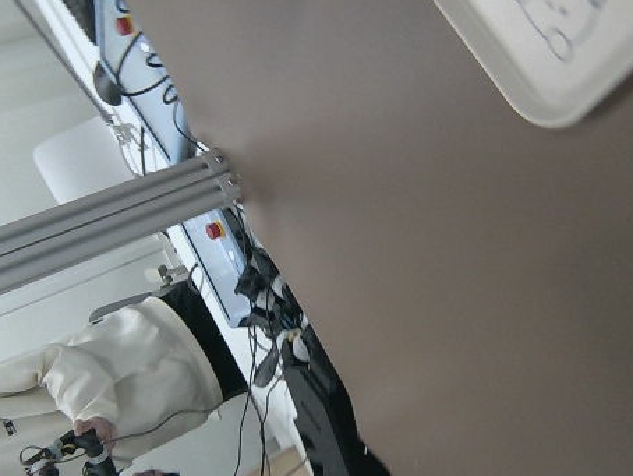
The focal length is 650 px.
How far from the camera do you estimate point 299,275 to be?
2.531ft

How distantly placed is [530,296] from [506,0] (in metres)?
0.199

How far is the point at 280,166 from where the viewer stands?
71.8cm

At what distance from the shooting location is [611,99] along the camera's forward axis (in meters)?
0.359

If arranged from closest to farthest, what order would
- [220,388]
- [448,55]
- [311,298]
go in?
[448,55], [311,298], [220,388]

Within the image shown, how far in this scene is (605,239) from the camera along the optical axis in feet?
1.280

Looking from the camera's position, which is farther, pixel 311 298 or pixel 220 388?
pixel 220 388

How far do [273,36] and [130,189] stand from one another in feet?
0.781

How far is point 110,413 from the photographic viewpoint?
1.487 m

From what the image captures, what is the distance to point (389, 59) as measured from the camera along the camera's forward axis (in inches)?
19.87

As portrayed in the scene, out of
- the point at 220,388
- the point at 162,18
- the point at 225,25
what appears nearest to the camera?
the point at 225,25

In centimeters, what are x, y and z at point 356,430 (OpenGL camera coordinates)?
(5.0, -24.0, -80.0)

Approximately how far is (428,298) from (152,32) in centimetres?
58.6

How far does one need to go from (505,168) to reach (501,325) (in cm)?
12.8

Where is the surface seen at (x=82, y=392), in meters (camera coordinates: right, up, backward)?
(-0.546, -0.362, -1.507)

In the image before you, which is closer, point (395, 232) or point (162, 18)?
point (395, 232)

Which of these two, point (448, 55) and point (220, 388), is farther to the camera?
point (220, 388)

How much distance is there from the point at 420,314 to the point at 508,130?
21.2cm

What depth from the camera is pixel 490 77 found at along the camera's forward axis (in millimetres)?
427

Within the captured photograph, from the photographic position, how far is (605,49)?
350mm

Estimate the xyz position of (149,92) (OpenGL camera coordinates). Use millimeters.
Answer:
(-312, 271, -1232)

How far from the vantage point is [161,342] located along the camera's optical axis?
1685 mm

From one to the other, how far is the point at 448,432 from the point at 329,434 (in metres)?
0.231
